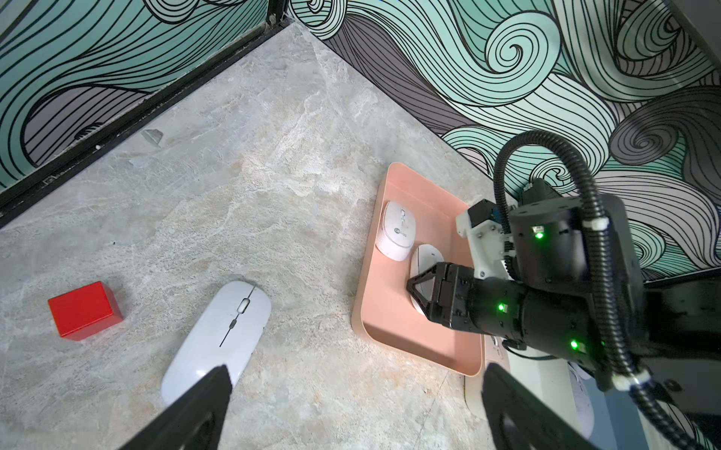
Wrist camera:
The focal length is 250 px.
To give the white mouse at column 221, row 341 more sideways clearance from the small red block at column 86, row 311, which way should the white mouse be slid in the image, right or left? Right.
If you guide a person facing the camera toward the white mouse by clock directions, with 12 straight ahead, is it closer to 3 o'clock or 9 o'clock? 3 o'clock.
